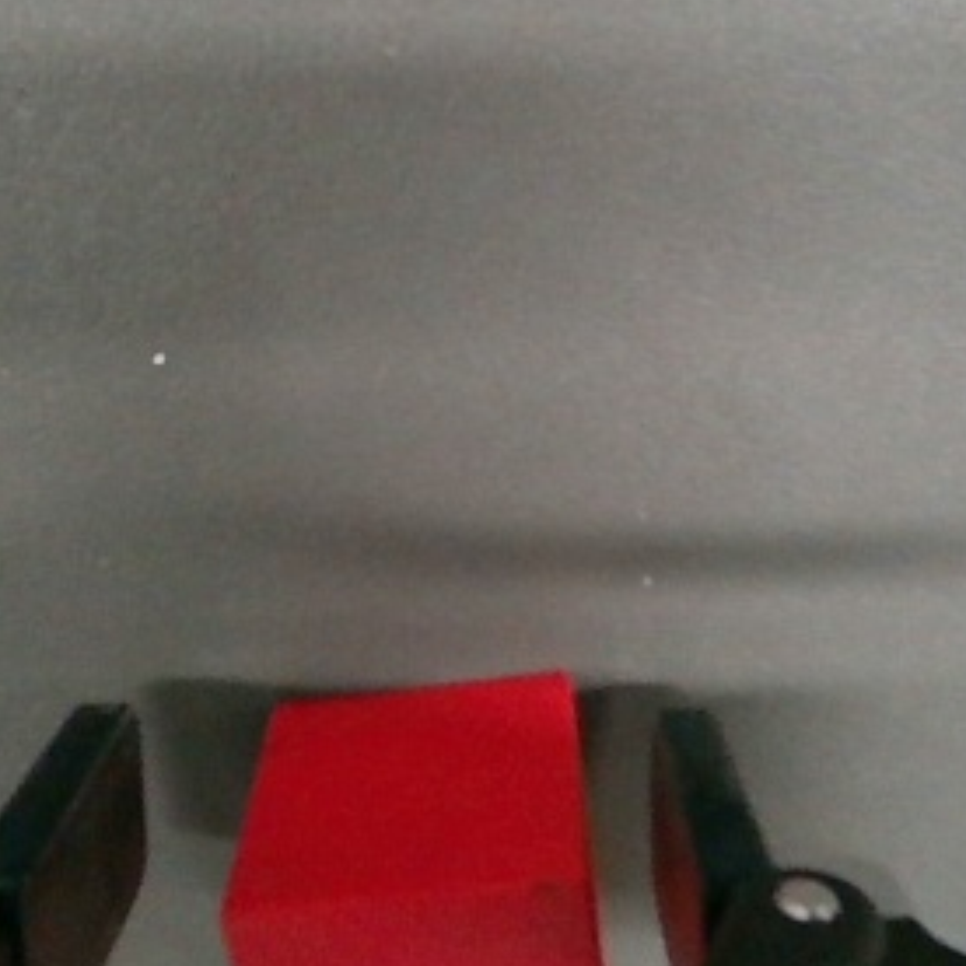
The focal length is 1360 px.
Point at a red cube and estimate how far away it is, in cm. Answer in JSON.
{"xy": [414, 873], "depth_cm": 12.7}
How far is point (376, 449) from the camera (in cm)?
14.7
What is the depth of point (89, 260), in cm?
14.2
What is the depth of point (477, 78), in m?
0.136
